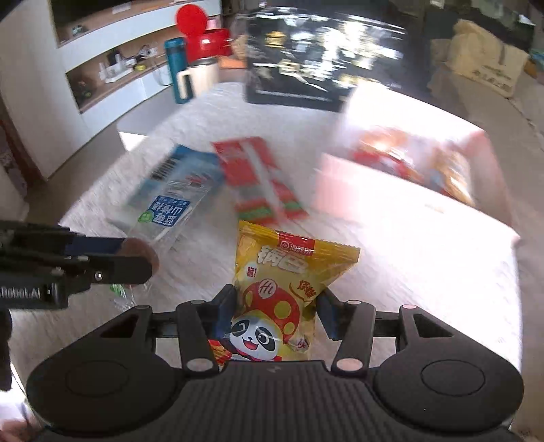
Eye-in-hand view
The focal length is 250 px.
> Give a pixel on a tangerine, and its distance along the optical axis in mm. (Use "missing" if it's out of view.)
missing
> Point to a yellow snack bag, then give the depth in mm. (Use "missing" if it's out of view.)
[289, 292], 115 mm
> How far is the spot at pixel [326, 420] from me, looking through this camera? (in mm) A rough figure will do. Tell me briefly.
It's 39 mm away.
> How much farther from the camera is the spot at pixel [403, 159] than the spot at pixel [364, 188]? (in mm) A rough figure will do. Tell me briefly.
Roughly 48 mm.
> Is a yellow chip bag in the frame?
yes
